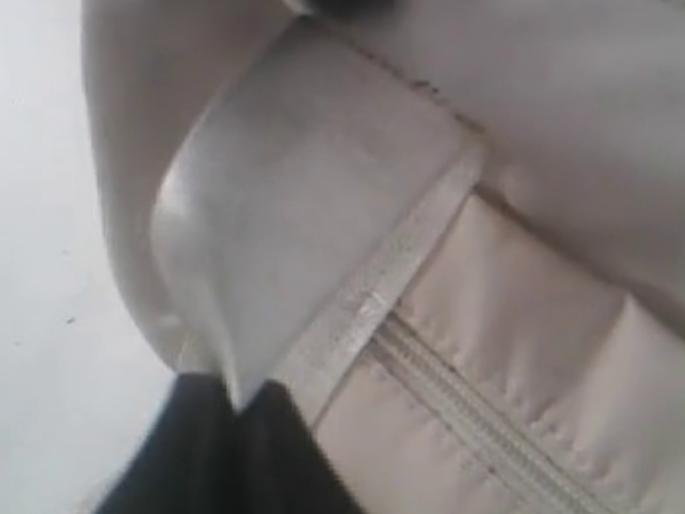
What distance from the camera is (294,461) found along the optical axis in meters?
0.096

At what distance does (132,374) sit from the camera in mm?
293

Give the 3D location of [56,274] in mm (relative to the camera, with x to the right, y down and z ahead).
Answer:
(-93, 6, 311)

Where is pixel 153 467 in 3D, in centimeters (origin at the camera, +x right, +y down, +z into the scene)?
(-1.8, 2.0, 9.3)

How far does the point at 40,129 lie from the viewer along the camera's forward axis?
0.331 meters

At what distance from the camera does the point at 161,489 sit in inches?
3.50

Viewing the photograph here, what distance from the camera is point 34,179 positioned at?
1.069ft

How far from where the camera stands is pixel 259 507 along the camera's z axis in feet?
0.292

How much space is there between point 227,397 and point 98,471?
19.2cm

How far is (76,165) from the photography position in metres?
0.322

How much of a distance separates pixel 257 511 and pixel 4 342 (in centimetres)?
24.3

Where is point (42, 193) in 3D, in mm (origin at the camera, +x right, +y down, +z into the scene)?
(-101, -21, 323)

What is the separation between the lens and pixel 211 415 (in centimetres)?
10.4

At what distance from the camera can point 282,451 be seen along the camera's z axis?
98mm

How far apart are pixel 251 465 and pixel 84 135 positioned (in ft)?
0.821
